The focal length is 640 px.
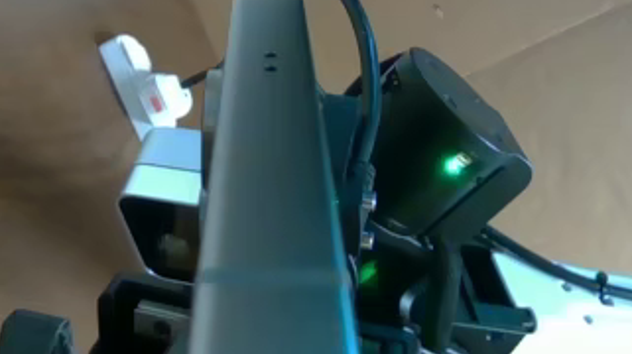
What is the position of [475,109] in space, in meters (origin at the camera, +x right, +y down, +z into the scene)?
(0.063, -0.027, 0.259)

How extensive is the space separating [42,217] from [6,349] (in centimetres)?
30.7

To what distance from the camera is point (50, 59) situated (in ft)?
1.829

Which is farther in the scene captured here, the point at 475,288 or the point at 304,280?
the point at 475,288

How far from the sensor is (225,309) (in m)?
0.076

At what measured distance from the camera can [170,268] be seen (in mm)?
176

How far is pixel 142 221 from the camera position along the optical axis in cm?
15.5

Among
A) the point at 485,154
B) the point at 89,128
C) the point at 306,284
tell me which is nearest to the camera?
the point at 306,284

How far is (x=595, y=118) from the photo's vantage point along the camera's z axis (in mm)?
971

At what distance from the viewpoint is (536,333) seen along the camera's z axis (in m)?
0.302

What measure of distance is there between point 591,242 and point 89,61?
770 millimetres

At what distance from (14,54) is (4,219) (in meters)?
0.159

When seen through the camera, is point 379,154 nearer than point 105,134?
Yes

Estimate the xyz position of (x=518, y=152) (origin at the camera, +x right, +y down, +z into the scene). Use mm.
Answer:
(77, -10, 251)

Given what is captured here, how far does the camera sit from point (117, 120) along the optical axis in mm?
638

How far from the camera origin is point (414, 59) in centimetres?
24.9

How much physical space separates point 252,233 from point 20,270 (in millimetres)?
384

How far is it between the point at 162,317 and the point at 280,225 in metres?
0.127

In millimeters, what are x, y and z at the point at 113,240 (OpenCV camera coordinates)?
(-174, 54, 541)

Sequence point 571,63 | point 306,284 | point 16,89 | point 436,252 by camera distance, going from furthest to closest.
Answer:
1. point 571,63
2. point 16,89
3. point 436,252
4. point 306,284

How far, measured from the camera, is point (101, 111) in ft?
2.012

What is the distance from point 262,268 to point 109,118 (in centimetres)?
58.0

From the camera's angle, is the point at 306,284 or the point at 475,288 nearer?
the point at 306,284
